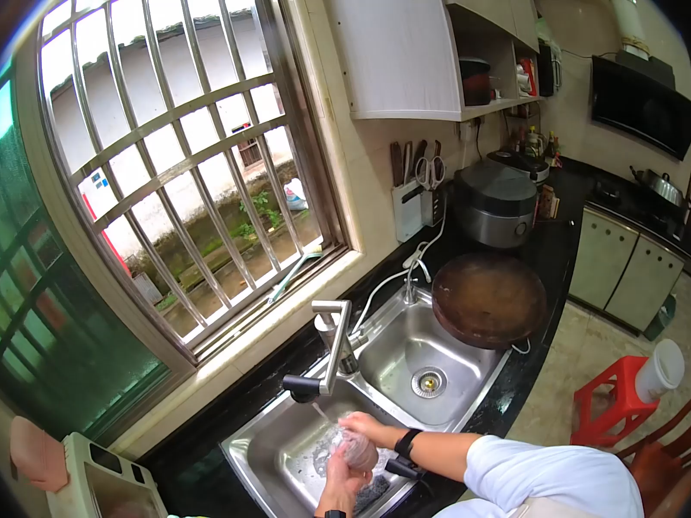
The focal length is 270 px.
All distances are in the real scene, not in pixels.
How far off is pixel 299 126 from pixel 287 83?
127 mm

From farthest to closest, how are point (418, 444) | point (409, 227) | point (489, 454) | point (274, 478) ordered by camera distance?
point (409, 227), point (274, 478), point (418, 444), point (489, 454)

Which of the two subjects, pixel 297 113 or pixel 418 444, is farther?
pixel 297 113

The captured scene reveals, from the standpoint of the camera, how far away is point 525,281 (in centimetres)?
66.8

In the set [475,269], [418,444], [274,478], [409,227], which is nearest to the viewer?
[418,444]

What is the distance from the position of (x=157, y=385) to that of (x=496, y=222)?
3.577 feet

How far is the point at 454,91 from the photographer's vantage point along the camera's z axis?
36.9 cm

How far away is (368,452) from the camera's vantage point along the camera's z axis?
1.303ft

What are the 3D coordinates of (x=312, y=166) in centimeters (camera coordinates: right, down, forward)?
(-9.3, -26.2, 72.3)

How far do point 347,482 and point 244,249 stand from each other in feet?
13.222

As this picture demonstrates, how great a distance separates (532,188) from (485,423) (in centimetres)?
71.3

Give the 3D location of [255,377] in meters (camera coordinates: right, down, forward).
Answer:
(-0.244, 0.317, 0.637)

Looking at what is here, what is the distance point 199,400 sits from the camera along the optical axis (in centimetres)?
52.9

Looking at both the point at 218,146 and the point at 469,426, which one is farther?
the point at 218,146

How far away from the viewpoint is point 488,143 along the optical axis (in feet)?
4.219

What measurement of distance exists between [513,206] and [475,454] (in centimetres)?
74.8

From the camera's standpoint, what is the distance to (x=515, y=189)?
71.4cm

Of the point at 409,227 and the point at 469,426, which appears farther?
the point at 409,227

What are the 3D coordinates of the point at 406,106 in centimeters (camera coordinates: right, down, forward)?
(12.0, -30.9, 46.2)

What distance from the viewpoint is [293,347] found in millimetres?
707

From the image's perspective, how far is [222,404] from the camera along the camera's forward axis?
574 millimetres

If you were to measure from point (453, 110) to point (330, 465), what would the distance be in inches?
26.70

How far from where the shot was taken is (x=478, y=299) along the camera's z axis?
65.9 cm
